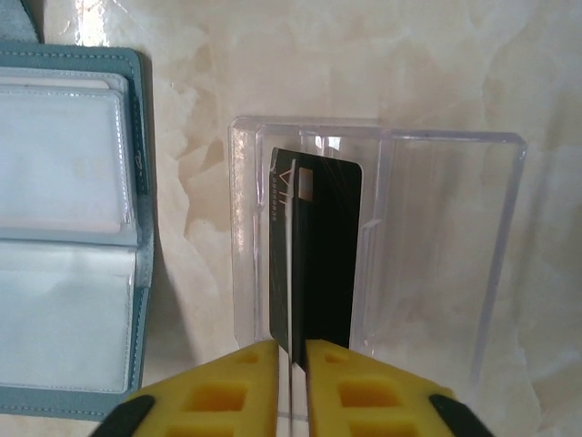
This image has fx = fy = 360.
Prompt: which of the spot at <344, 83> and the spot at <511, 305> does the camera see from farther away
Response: spot at <511, 305>

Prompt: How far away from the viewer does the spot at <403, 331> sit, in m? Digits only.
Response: 0.171

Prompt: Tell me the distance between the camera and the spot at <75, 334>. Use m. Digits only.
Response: 0.154

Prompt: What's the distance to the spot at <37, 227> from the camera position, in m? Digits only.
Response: 0.151

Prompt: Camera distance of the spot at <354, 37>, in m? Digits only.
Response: 0.136

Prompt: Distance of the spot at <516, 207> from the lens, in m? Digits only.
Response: 0.152

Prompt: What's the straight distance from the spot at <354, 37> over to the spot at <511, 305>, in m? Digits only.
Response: 0.138

